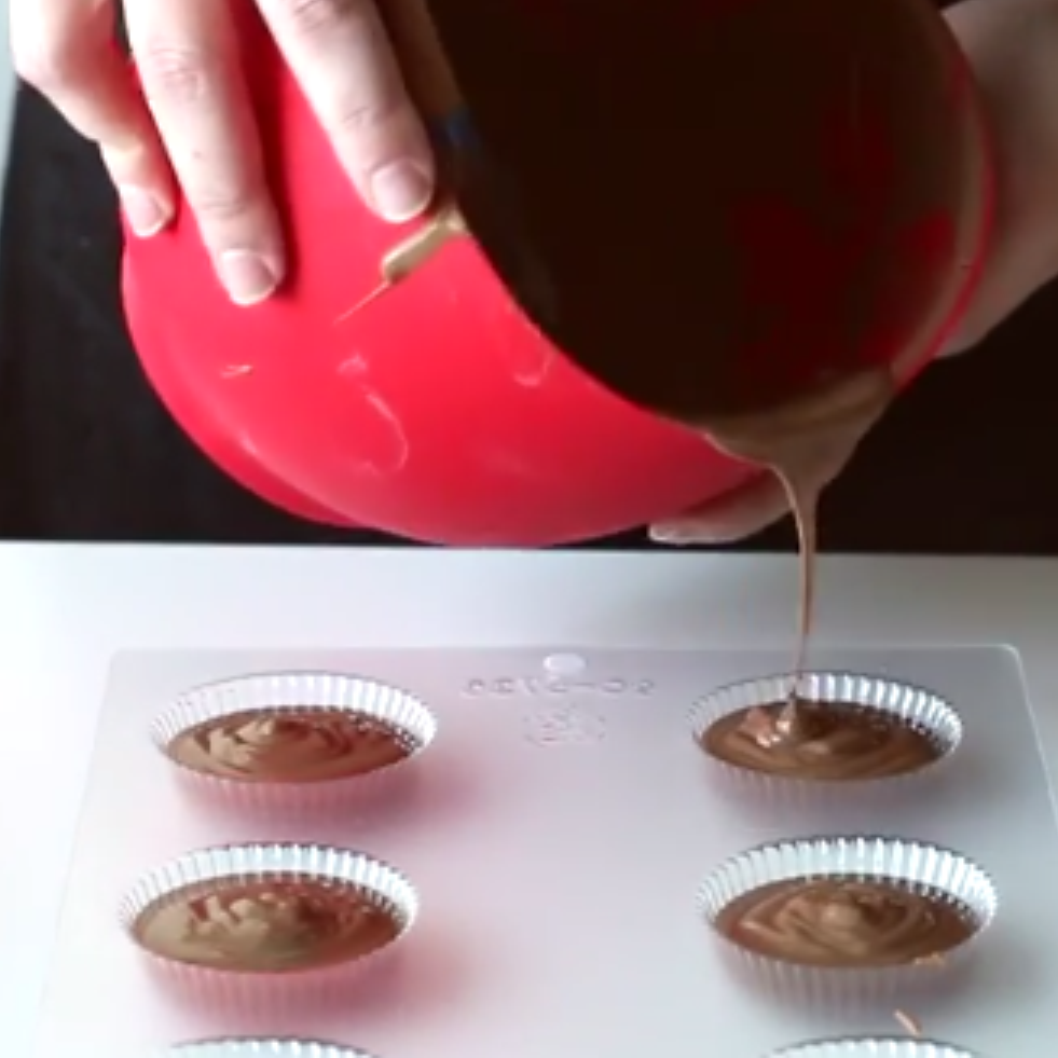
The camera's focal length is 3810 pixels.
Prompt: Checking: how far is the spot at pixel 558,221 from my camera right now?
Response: 0.60 metres

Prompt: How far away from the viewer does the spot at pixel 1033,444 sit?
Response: 0.83 metres

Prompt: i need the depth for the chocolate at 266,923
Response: 0.63 metres

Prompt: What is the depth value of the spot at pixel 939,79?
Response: 0.63 metres

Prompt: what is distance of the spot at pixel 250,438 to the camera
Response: 0.63 metres

